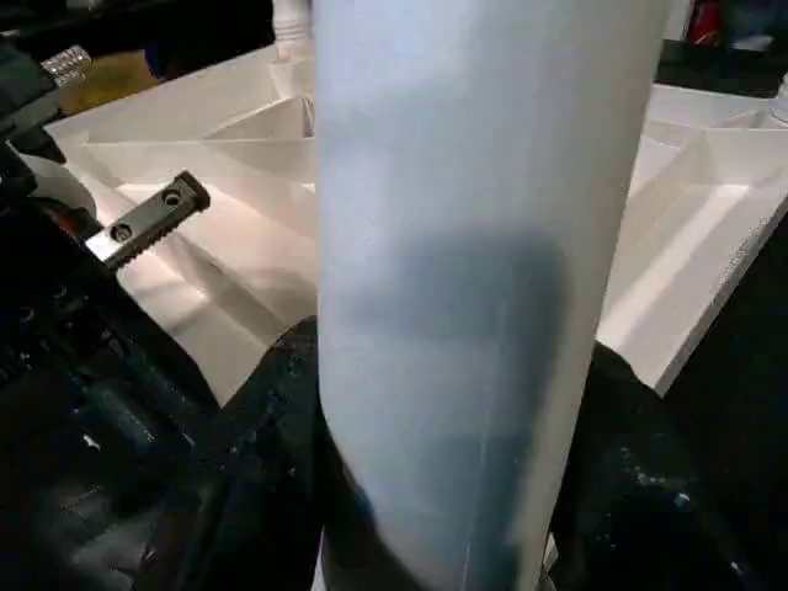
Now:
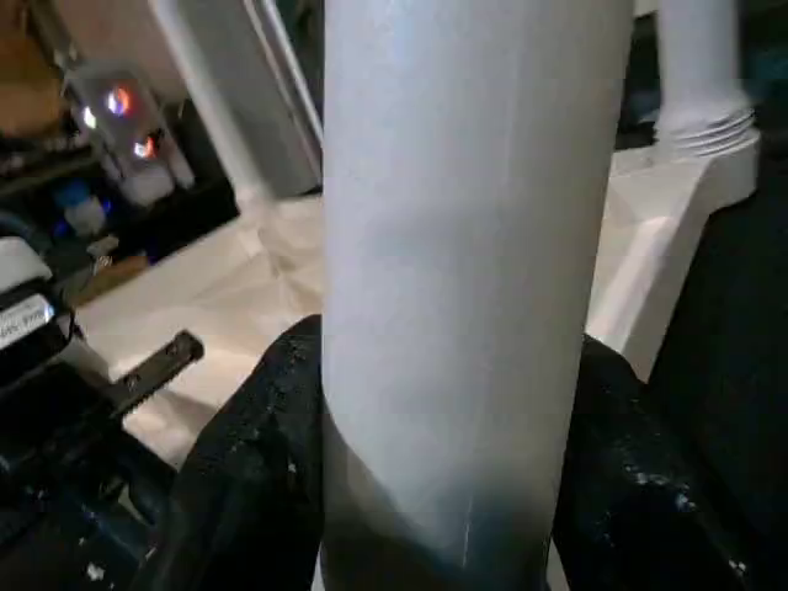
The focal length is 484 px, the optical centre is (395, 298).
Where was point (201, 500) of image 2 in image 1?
on the gripper
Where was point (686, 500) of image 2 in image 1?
on the gripper
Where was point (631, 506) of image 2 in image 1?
on the gripper
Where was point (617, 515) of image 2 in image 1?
on the gripper
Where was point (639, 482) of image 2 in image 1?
on the gripper
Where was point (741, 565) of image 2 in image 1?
on the gripper
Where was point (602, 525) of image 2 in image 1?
on the gripper
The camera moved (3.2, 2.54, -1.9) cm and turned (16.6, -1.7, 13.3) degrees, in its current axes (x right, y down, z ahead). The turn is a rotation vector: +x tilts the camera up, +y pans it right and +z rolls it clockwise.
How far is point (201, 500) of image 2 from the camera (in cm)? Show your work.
In image 1: it moves with the camera, so can't triangulate
Depth ≈ 6.1 cm
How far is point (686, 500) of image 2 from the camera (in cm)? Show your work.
In image 1: it moves with the camera, so can't triangulate
Depth ≈ 5.8 cm
